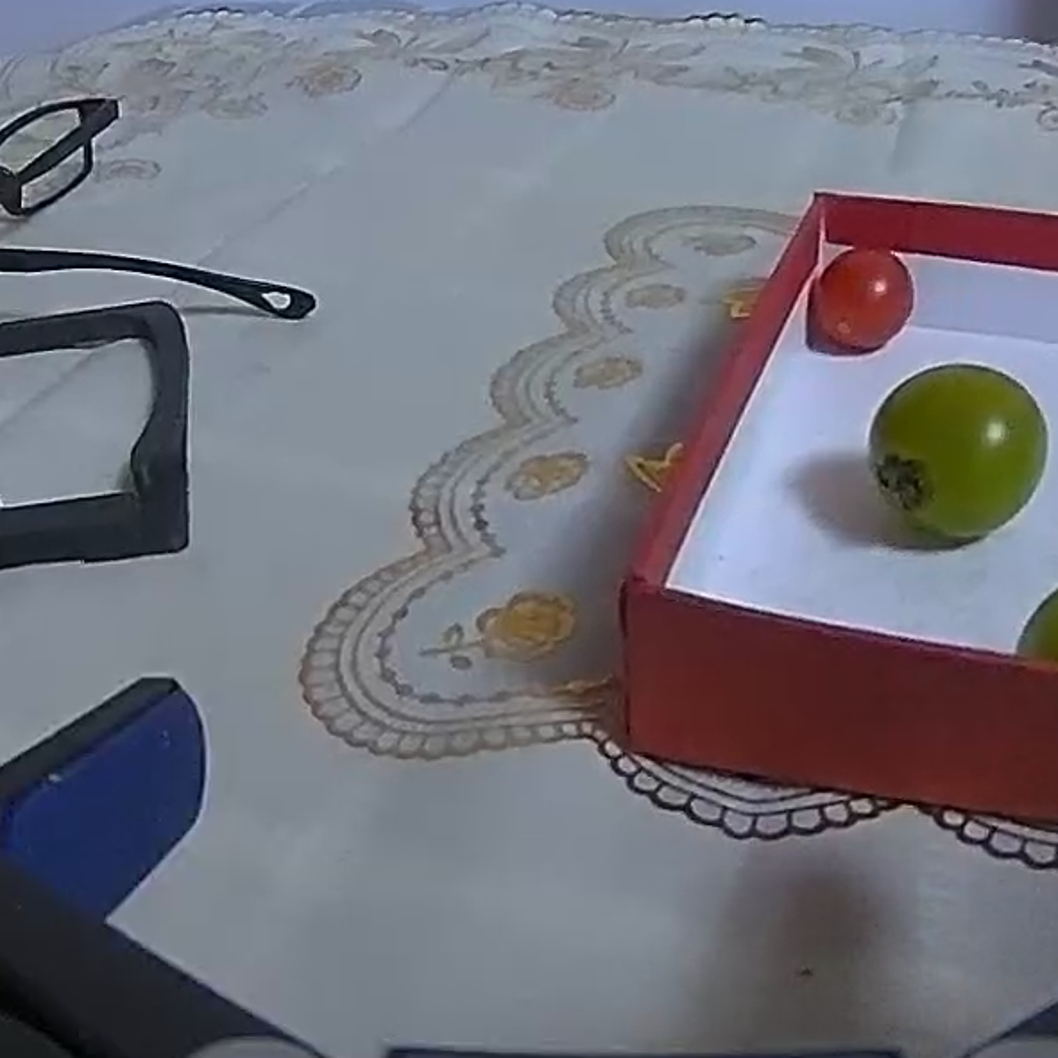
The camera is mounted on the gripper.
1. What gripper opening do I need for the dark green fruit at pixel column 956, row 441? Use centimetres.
The dark green fruit at pixel column 956, row 441: about 3 cm.
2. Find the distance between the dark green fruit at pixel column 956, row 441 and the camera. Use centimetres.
Approximately 25 cm.
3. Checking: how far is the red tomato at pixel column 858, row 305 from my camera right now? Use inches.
It's roughly 13 in from the lens.
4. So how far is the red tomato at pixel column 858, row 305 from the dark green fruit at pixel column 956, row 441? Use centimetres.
Straight line: 9 cm.
